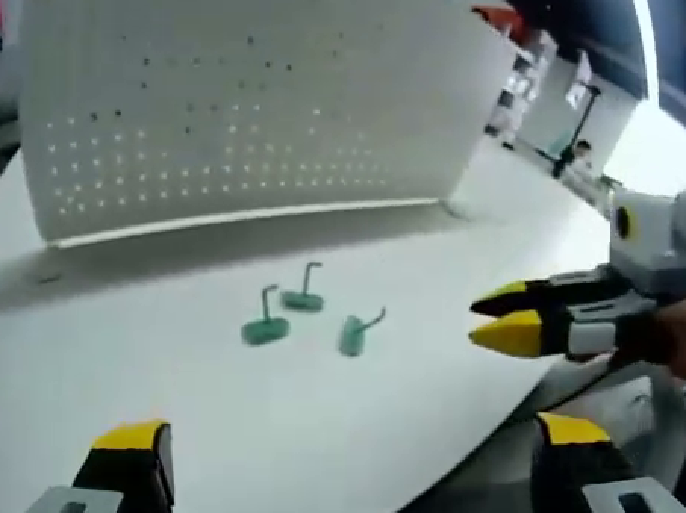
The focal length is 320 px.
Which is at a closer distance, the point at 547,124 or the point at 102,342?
the point at 102,342

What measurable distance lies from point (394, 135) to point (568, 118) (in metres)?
4.966

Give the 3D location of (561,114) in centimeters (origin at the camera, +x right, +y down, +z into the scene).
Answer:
(328.2, -221.8, 372.6)

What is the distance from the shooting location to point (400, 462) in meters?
0.223

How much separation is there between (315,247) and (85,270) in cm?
28.9

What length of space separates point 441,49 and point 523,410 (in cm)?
49.2

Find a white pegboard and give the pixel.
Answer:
(238, 70)

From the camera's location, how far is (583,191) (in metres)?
2.579

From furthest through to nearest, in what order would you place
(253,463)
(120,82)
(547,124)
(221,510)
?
(547,124) → (120,82) → (253,463) → (221,510)

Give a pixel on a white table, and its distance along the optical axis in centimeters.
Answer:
(314, 433), 22.7 centimeters

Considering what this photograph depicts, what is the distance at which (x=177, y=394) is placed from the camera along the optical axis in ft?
0.714

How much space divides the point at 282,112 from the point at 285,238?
15.9cm

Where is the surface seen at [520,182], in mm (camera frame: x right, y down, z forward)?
(698, -302, 1118)

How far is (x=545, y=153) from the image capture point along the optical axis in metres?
1.891

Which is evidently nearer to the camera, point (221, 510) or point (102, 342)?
point (221, 510)

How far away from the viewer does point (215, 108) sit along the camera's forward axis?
29.9 cm

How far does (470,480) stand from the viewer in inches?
8.63

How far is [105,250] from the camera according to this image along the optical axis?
30.3 cm

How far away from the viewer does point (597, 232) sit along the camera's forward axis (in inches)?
41.45
